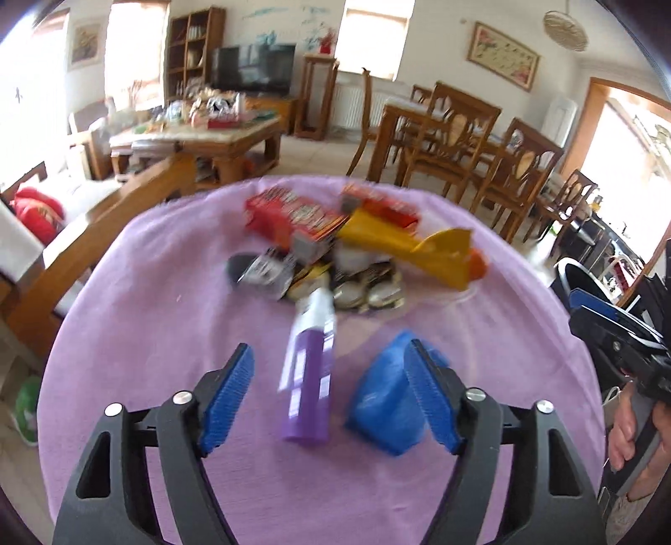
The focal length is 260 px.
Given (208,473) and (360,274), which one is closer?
(208,473)

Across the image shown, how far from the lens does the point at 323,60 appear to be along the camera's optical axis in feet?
6.979

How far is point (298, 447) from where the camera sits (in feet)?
0.413

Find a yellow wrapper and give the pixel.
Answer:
(402, 247)

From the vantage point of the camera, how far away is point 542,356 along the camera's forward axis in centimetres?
19.2

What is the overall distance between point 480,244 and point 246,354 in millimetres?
322

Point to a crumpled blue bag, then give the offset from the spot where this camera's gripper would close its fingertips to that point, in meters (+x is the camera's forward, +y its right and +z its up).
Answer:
(381, 406), offset (-0.002, 0.029, -0.035)

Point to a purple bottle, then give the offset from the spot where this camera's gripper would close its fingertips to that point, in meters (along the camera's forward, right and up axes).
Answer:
(308, 390), offset (0.002, -0.012, -0.025)

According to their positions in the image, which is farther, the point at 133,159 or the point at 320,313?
the point at 133,159

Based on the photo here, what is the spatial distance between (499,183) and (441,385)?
1950mm

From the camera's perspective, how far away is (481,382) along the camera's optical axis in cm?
16.9

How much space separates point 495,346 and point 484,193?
1.719m

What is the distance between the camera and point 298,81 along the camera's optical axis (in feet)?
8.107

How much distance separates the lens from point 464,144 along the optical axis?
129.0 centimetres

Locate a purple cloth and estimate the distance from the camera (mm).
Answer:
[167, 335], 158 mm

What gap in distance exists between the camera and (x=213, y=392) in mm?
74

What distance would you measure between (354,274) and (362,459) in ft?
0.473

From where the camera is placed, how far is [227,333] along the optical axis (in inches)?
6.73

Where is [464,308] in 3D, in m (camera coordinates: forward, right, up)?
(0.222, 0.128, -0.027)

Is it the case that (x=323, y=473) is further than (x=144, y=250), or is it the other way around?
(x=144, y=250)

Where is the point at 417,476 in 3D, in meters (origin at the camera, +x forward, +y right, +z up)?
(0.118, 0.053, -0.119)
